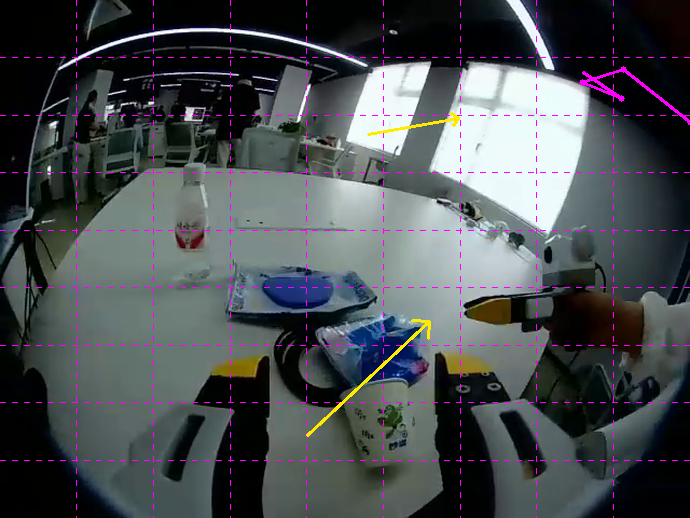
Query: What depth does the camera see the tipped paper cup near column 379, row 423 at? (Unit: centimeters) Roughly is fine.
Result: 15 cm.
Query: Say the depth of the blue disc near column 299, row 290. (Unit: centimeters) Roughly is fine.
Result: 33 cm.
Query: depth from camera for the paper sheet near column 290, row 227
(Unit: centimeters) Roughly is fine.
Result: 54 cm.
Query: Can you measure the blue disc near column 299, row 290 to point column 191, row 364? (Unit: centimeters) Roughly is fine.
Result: 19 cm.
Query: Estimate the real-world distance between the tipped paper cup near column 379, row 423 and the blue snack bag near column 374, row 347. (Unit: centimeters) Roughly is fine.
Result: 10 cm.
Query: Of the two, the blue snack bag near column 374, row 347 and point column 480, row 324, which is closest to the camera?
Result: The blue snack bag near column 374, row 347.
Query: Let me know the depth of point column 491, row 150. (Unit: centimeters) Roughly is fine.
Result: 206 cm.
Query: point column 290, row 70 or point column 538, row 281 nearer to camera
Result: Point column 538, row 281.
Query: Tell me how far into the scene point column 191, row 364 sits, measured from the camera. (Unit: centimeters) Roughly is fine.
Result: 19 cm.
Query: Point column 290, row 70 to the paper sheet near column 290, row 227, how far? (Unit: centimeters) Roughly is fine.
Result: 597 cm.
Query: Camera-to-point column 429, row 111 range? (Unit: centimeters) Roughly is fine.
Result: 259 cm.
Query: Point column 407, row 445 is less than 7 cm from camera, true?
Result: No.
